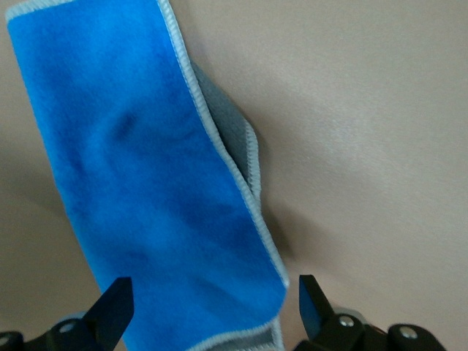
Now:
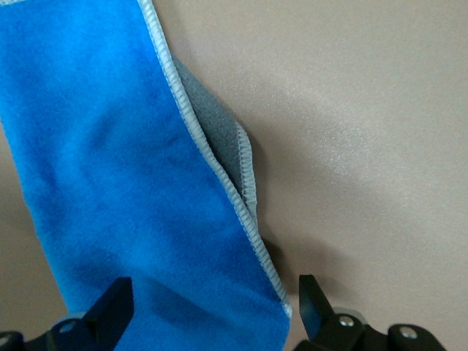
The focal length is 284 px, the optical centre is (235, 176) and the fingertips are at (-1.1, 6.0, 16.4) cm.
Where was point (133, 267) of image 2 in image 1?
[152, 242]
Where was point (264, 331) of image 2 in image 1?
[264, 298]
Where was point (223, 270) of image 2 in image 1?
[231, 246]
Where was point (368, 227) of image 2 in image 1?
[354, 209]
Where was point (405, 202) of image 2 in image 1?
[385, 189]
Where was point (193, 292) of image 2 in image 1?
[204, 264]
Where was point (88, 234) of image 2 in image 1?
[112, 214]
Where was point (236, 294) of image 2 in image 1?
[241, 266]
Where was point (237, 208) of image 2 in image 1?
[243, 193]
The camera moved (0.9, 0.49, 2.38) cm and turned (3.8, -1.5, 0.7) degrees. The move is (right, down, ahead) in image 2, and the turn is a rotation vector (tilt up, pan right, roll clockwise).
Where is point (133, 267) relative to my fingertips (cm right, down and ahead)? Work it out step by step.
Same point in image 1: (152, 242)
Lens distortion: small
Without the rotation = (152, 242) rotated by (-3.8, 1.5, -0.7) degrees = (160, 263)
Disparity in x = 160 − 133 = 27 px
Pixels from centre = 160 − 235 = -75 px
Depth = (focal length × move right − pixels from centre × move ahead) ÷ disparity = (284 × 0.9 − (-75) × 2.38) ÷ 27 = (255.6 − (-178.5)) ÷ 27 = 434.1 ÷ 27 = 16.1 cm
Right of the camera = (x − centre x) × depth ÷ focal length = (133 − 235) × 16.1 ÷ 284 = -5.8 cm
Down from the camera = (y − centre y) × depth ÷ focal length = (267 − 176) × 16.1 ÷ 284 = 5.2 cm
From the fingertips = (right, down, depth) − fingertips = (-5.8, 5.2, 16.1) − (-1.1, 6.0, 16.4) = (-4.7, -0.8, -0.3) cm
Would closing now pinch that exact spot? maybe
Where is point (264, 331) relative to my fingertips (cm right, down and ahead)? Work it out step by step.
Same point in image 1: (264, 298)
Lens distortion: small, but the parallax is too slight for a reliable depth
Depth ≈ 15.5 cm
Right of the camera = (x − centre x) × depth ÷ focal length = (264 − 235) × 15.5 ÷ 284 = 1.6 cm
Down from the camera = (y − centre y) × depth ÷ focal length = (331 − 176) × 15.5 ÷ 284 = 8.5 cm
From the fingertips = (right, down, depth) − fingertips = (1.6, 8.5, 15.5) − (-1.1, 6.0, 16.4) = (2.7, 2.5, -0.9) cm
Would closing now pinch that exact spot? no
